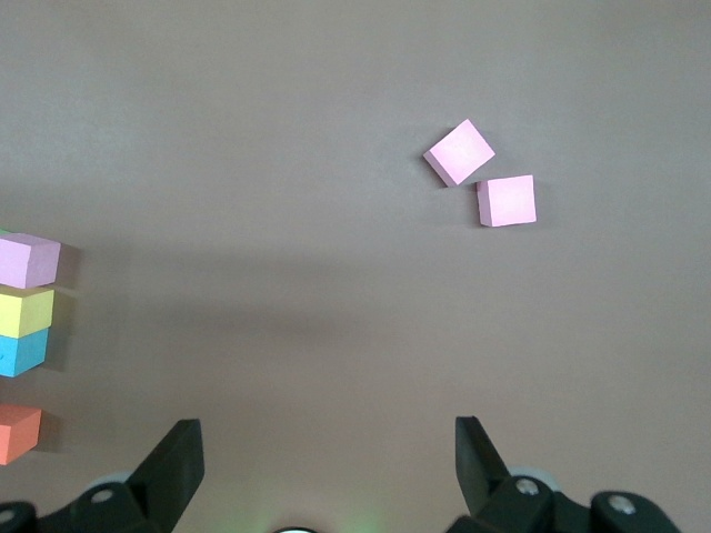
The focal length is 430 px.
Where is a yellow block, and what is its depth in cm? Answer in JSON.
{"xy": [26, 308], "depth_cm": 60.1}
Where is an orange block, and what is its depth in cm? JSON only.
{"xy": [18, 421], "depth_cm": 63.9}
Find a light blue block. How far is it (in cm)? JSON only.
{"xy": [20, 354], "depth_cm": 61.0}
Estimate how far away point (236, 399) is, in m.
0.670
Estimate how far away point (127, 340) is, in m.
0.660
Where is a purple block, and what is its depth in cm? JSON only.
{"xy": [28, 255], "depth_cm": 57.9}
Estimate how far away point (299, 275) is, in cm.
64.0
